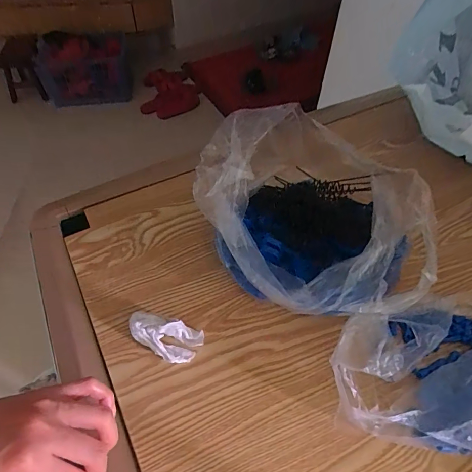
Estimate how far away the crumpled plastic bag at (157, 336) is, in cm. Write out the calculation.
Opposite edges: (129, 319), (195, 352)
Real size ≈ 8.9 cm
Size in the image = √((195 - 129)² + (352 - 319)²) = 74 px
Focal length ≈ 360 px
Distance from the camera = focal length × real size / size in the image = 360 × 8.9 / 74 = 43.3 cm
